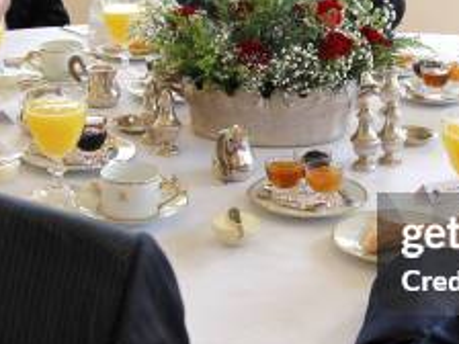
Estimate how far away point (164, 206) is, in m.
1.587
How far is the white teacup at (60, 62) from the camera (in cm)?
226.8
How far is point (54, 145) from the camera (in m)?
1.701
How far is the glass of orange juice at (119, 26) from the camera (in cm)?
247.5
